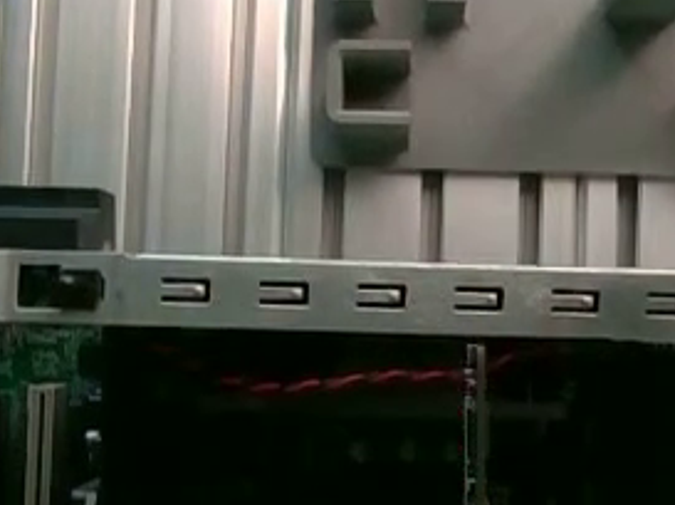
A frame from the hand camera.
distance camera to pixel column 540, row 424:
37.0 centimetres
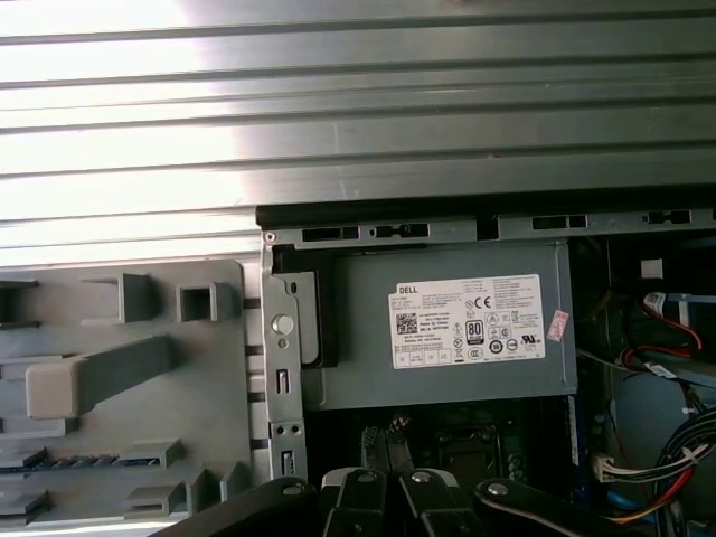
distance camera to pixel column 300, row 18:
38.5 centimetres
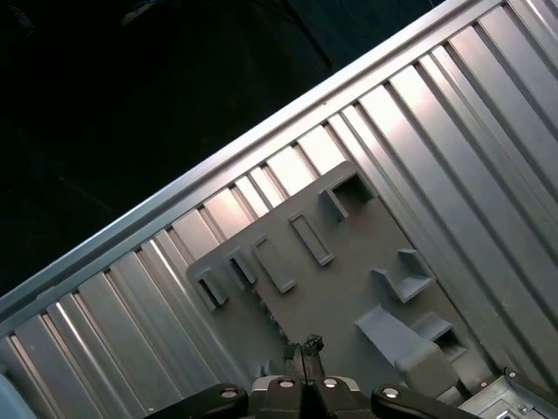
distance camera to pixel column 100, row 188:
116.9 centimetres
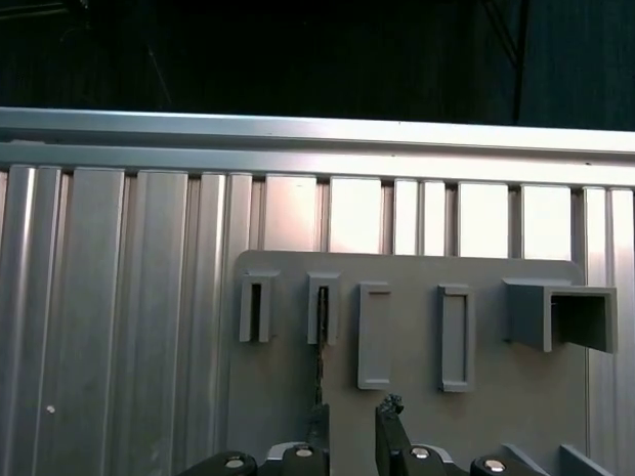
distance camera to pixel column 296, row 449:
11.7 centimetres
